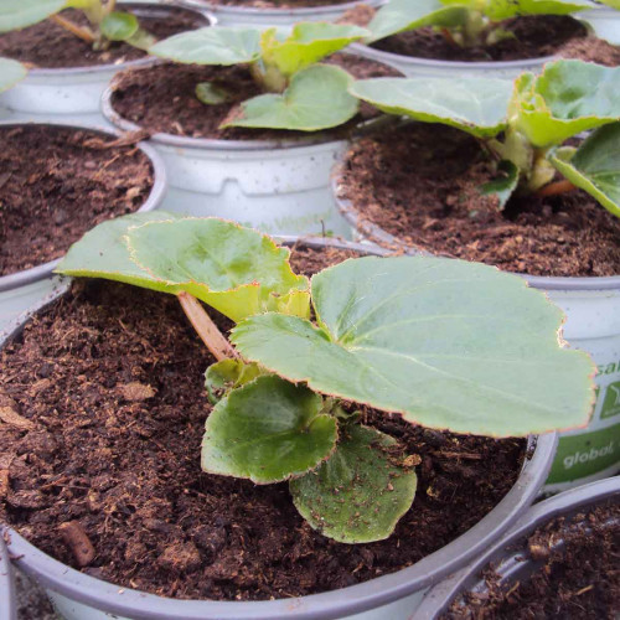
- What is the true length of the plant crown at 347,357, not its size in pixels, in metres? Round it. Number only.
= 0.13
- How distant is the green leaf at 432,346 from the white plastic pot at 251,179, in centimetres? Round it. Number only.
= 17
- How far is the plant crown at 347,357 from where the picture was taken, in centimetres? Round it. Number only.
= 24
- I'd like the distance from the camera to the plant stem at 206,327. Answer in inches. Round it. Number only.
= 11
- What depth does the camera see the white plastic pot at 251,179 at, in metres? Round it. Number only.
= 0.39
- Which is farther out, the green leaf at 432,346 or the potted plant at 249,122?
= potted plant
